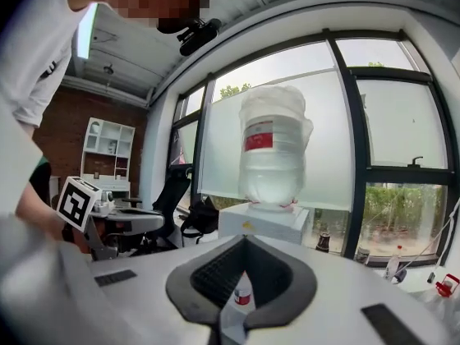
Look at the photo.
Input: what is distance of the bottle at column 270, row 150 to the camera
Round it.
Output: 39cm.
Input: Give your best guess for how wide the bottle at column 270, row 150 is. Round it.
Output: 23cm.
